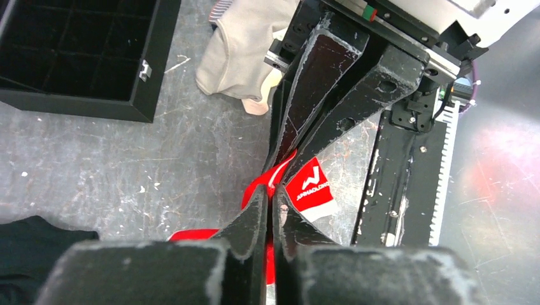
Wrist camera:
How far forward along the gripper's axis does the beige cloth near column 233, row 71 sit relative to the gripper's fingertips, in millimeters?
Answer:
About 320 mm.
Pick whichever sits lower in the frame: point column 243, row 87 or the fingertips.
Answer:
The fingertips are lower in the frame.
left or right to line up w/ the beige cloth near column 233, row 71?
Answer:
Left for the beige cloth near column 233, row 71.
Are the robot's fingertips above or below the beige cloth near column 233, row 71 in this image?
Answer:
The robot's fingertips appear below the beige cloth near column 233, row 71 in the image.
